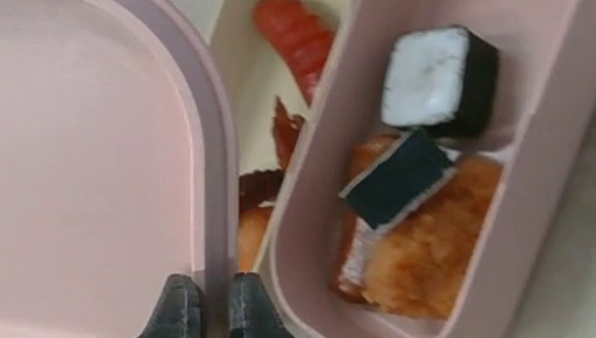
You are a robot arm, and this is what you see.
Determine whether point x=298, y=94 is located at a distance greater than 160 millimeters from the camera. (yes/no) yes
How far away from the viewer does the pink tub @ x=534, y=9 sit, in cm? 30.2 centimeters
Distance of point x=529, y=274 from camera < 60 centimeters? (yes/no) yes
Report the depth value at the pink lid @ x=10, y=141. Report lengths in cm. 15.0 centimeters
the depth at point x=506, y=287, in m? 0.262 meters
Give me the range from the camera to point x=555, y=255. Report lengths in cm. 27.6 centimeters
